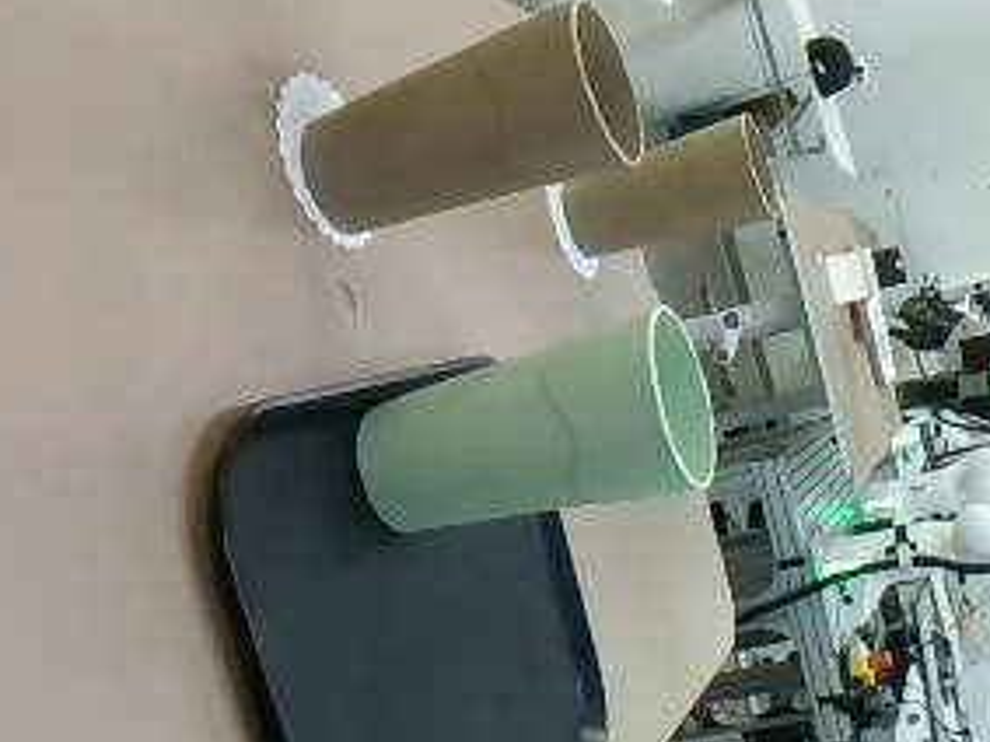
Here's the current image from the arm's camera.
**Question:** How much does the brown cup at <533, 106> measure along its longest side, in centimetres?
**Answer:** about 16.9cm

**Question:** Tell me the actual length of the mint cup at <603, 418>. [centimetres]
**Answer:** about 17.1cm

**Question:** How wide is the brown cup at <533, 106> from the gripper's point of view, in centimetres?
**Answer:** about 7.2cm

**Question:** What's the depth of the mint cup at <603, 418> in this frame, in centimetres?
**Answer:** about 54.8cm

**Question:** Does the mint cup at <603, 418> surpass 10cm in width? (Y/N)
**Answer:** N

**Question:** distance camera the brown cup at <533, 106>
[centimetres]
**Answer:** about 55.9cm

